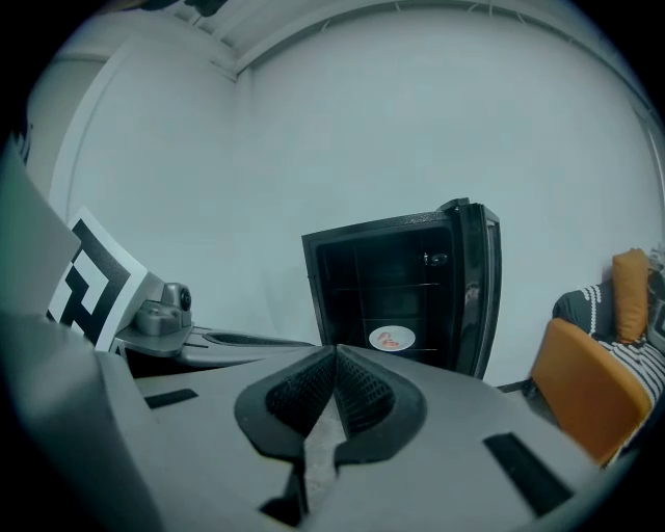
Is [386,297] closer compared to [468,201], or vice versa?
[468,201]

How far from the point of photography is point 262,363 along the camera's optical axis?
2.87 inches

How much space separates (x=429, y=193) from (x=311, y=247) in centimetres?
52.8

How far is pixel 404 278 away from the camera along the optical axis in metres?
0.616

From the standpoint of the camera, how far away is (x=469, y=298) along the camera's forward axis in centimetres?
25.1

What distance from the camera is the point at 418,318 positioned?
617 mm

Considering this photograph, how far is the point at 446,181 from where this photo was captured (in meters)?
0.509

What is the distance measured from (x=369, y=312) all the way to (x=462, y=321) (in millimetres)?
459

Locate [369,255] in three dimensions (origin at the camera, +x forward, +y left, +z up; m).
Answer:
(0.656, -0.149, 0.046)

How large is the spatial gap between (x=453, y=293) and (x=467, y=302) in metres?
0.045

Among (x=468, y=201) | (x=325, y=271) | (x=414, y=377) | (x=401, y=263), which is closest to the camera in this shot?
(x=414, y=377)

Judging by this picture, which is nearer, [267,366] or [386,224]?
[267,366]

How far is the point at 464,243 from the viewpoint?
0.794 ft

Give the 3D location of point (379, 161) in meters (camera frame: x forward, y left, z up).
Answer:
(0.596, -0.198, 0.454)

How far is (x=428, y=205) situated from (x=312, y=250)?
50.8 cm

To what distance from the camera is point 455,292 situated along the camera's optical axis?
11.46 inches

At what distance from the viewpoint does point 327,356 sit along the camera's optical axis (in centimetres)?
9.4

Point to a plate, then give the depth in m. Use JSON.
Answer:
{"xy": [392, 337], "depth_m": 0.505}
